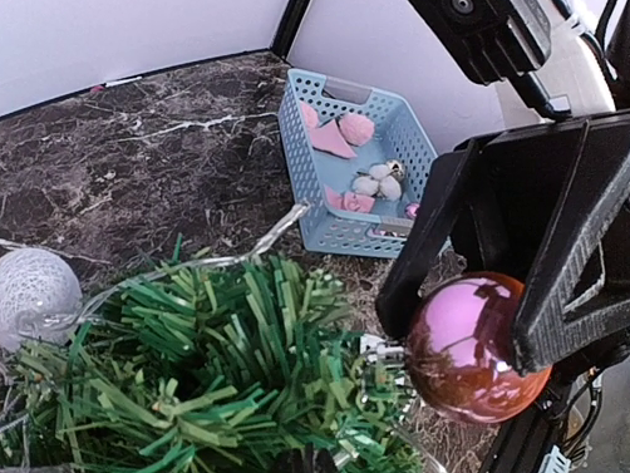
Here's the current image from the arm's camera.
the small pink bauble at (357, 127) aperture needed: 2.1 inches.
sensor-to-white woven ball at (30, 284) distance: 6.2 inches.
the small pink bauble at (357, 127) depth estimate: 25.8 inches.
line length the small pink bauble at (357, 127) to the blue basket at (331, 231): 10.0 inches.
